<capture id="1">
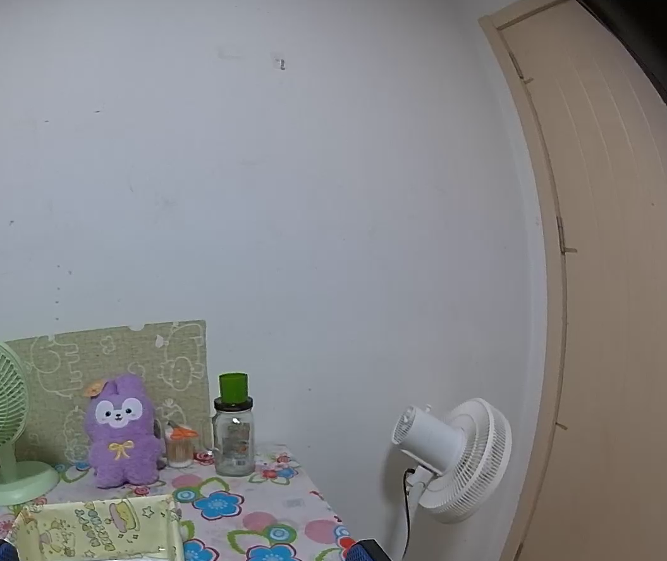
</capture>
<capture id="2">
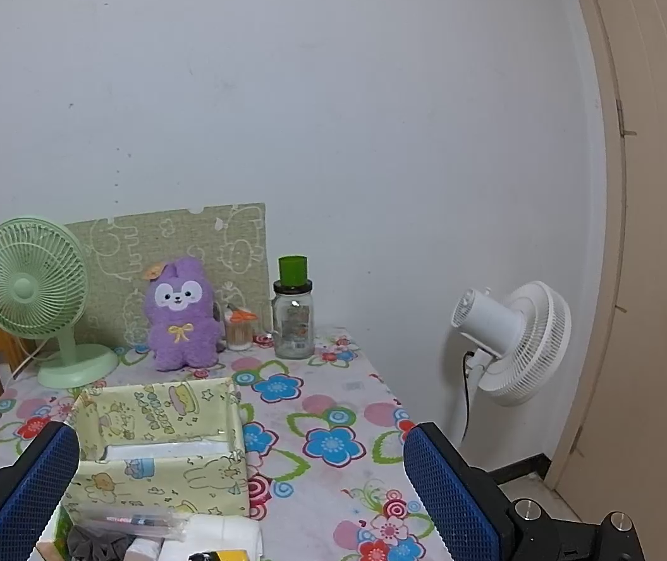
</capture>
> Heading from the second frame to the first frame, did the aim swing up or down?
up
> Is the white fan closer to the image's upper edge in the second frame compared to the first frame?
yes
